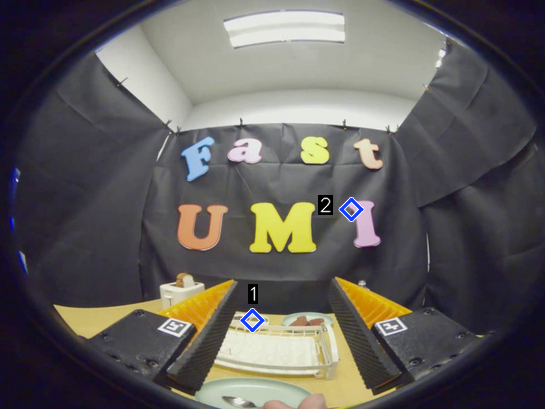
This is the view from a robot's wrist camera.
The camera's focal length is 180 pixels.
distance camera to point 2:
39.7 in
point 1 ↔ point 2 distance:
33.9 in
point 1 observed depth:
24.8 in
